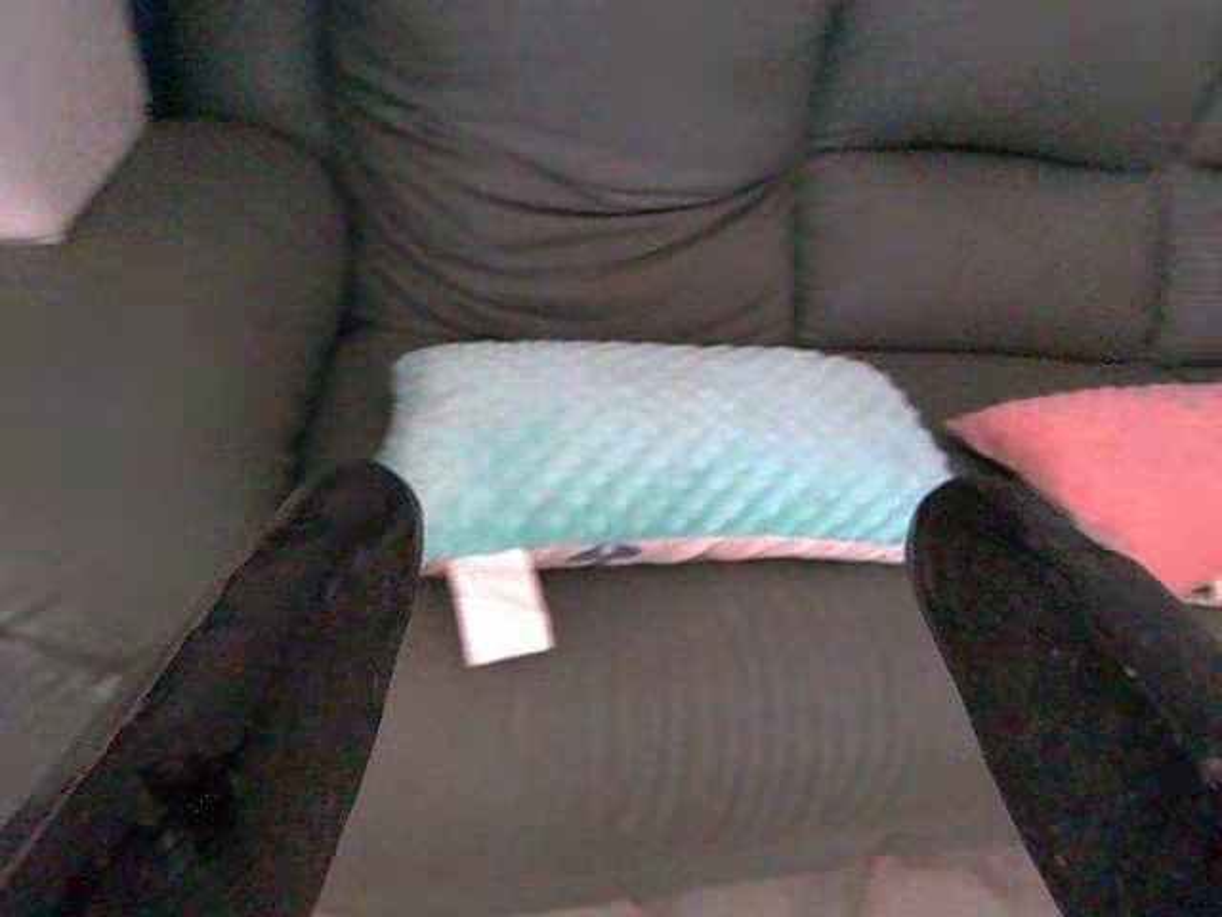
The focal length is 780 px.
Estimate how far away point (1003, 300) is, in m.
0.950
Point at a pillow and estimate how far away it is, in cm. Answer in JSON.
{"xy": [1127, 457], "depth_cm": 66.1}
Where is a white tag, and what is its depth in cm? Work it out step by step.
Pixel: (493, 587)
Endpoints: (490, 557), (511, 658)
Apparent size = √((511 − 490)² + (658 − 557)²) = 103 px
Actual size ≈ 6.1 cm
Distance from the camera = focal length × actual size / apparent size = 780 × 6.1 / 103 = 46.2 cm
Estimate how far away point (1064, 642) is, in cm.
7.1
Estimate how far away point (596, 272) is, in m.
0.815
